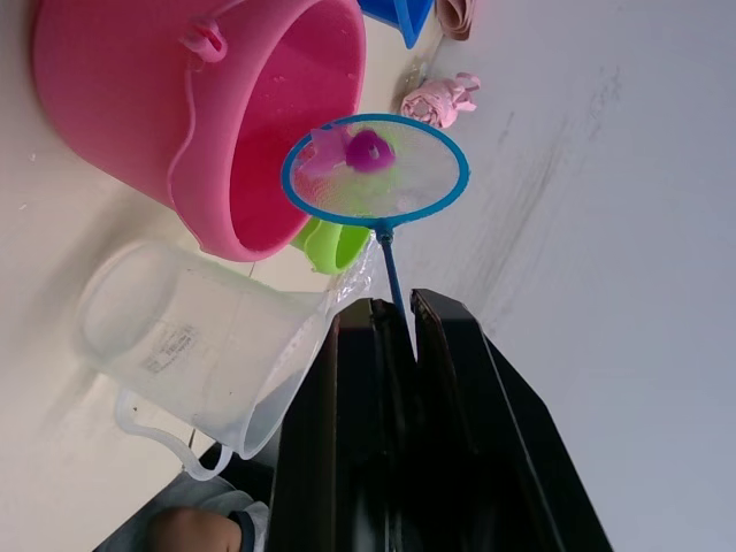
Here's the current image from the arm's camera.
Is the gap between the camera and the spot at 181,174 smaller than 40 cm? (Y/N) Y.
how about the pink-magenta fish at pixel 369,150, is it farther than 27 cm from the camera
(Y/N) N.
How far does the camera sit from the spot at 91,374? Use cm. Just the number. 30.3
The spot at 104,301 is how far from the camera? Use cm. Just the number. 26.9
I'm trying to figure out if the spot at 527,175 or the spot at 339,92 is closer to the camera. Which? spot at 339,92
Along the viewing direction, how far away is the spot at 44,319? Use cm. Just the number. 24.6
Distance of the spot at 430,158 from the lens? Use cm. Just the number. 19.7
